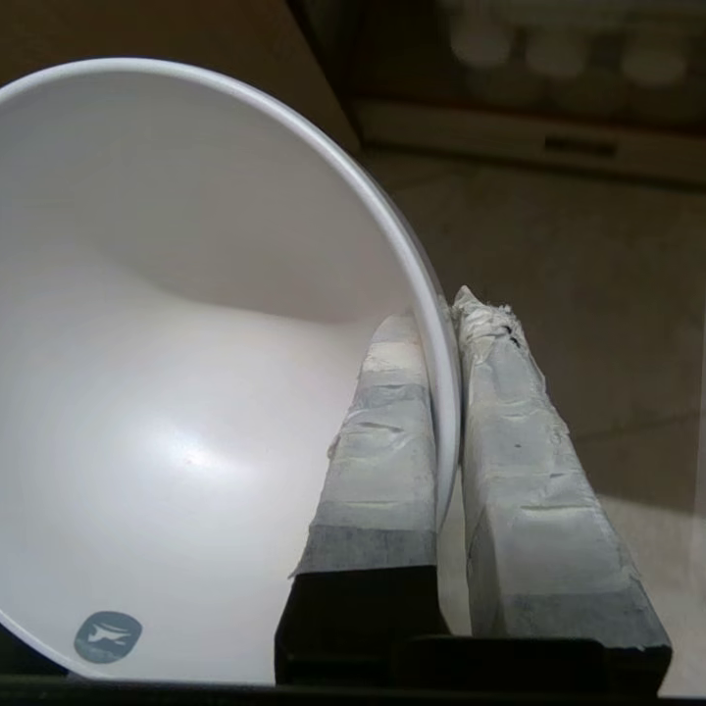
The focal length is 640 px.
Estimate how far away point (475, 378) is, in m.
0.105
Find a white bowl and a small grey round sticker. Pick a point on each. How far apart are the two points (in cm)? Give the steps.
White bowl: at (150, 258), depth ≈ 15.1 cm
Small grey round sticker: at (107, 635), depth ≈ 13.1 cm
Difference in the image plane ≈ 8.1 cm
Depth difference = 15.1 − 13.1 = 2.0 cm
Total distance = √(difference in the image plane² + depth difference²) = √(8.1² + 2.0²) = 8.3 cm
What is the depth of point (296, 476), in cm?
15.9
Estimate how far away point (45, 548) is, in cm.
13.9
